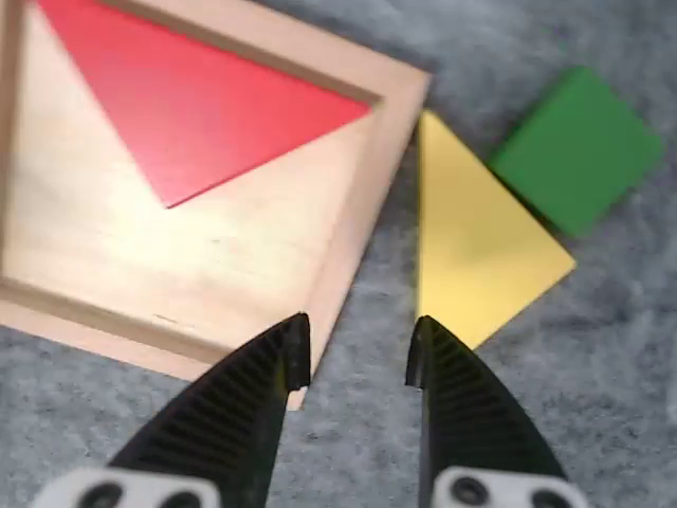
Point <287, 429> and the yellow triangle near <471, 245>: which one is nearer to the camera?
The yellow triangle near <471, 245>.

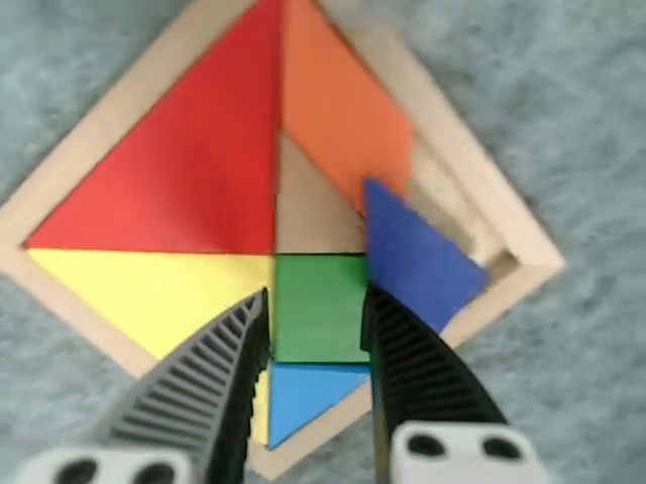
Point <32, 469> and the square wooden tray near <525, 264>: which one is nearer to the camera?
Point <32, 469>.

